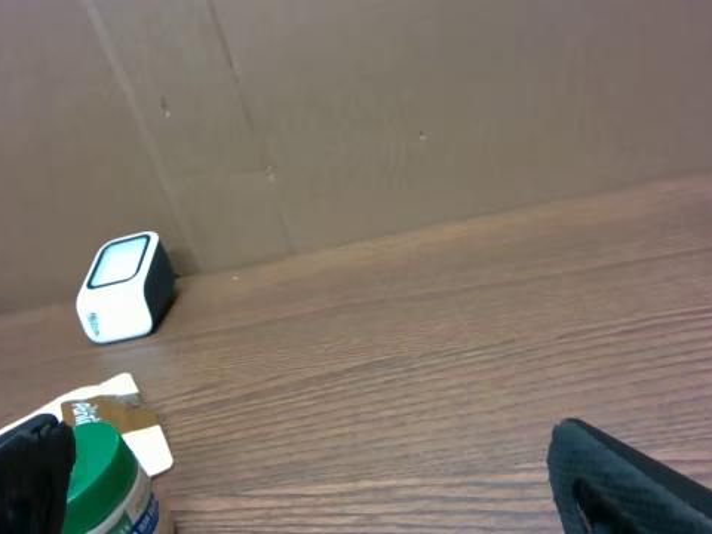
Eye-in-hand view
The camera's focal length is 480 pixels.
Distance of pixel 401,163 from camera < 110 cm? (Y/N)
Y.

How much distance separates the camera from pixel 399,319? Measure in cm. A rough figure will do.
Around 46 cm.

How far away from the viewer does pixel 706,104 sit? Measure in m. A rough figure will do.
Around 0.54 m.

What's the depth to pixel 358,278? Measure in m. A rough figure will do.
Around 0.55 m.

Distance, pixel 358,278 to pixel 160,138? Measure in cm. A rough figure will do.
Around 31 cm.

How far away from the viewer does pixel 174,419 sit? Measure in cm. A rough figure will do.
Around 40 cm.

